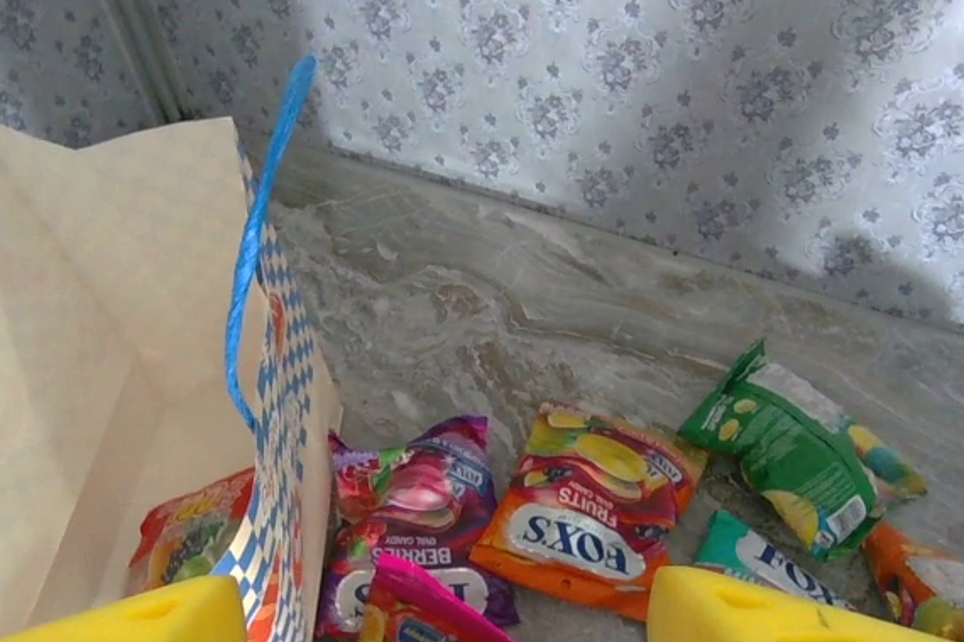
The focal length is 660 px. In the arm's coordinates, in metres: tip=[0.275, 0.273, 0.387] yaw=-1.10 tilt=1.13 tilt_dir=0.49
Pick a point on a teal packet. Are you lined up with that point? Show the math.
Teal packet: pixel (766, 565)
Where the gripper would land, going straight down: below the picture
Gap right in the picture ≈ 0.193 m
Gap up in the picture ≈ 0.127 m
Picture right, in the arm's axes = (cos(yaw), sin(yaw)) = (cos(-1.10), sin(-1.10)) = (0.454, -0.891)
Picture up, in the arm's axes = (-sin(yaw), cos(yaw)) = (0.891, 0.454)
Move = gap right * picture right + gap up * picture up = 0.193 * (0.454, -0.891) + 0.127 * (0.891, 0.454) = (0.201, -0.114) m
Target = tip + move = (0.275, 0.273) + (0.201, -0.114) = (0.476, 0.159) m
Length of the move = sqrt(0.201^2 + (-0.114)^2) = 0.231 m
Lined up (within 0.02 m)? 0.231 >= 0.02, so no
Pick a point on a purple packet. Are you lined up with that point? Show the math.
Purple packet: pixel (420, 512)
Where the gripper would land, going straight down: below the picture
Gap right in the picture ≈ -0.031 m
Gap up in the picture ≈ 0.167 m
Picture right, in the arm's axes = (cos(yaw), sin(yaw)) = (cos(-1.10), sin(-1.10)) = (0.454, -0.891)
Picture up, in the arm's axes = (-sin(yaw), cos(yaw)) = (0.891, 0.454)
Move = gap right * picture right + gap up * picture up = -0.031 * (0.454, -0.891) + 0.167 * (0.891, 0.454) = (0.135, 0.103) m
Target = tip + move = (0.275, 0.273) + (0.135, 0.103) = (0.410, 0.376) m
Length of the move = sqrt(0.135^2 + 0.103^2) = 0.170 m
Lined up (within 0.02 m)? 0.170 >= 0.02, so no
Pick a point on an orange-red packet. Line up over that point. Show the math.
Orange-red packet: pixel (193, 529)
Where the gripper would land, going straight down: below the picture
Gap right in the picture ≈ -0.163 m
Gap up in the picture ≈ 0.139 m
Picture right, in the arm's axes = (cos(yaw), sin(yaw)) = (cos(-1.10), sin(-1.10)) = (0.454, -0.891)
Picture up, in the arm's axes = (-sin(yaw), cos(yaw)) = (0.891, 0.454)
Move = gap right * picture right + gap up * picture up = -0.163 * (0.454, -0.891) + 0.139 * (0.891, 0.454) = (0.050, 0.208) m
Target = tip + move = (0.275, 0.273) + (0.050, 0.208) = (0.325, 0.481) m
Length of the move = sqrt(0.050^2 + 0.208^2) = 0.214 m
Lined up already (within 0.02 m)? 0.214 >= 0.02, so no
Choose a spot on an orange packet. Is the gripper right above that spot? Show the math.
Orange packet: pixel (591, 512)
Where the gripper would land, going straight down: below the picture
Gap right in the picture ≈ 0.084 m
Gap up in the picture ≈ 0.166 m
Picture right, in the arm's axes = (cos(yaw), sin(yaw)) = (cos(-1.10), sin(-1.10)) = (0.454, -0.891)
Picture up, in the arm's axes = (-sin(yaw), cos(yaw)) = (0.891, 0.454)
Move = gap right * picture right + gap up * picture up = 0.084 * (0.454, -0.891) + 0.166 * (0.891, 0.454) = (0.186, 0.001) m
Target = tip + move = (0.275, 0.273) + (0.186, 0.001) = (0.461, 0.274) m
Length of the move = sqrt(0.186^2 + 0.001^2) = 0.186 m
Lined up (within 0.02 m)? 0.186 >= 0.02, so no
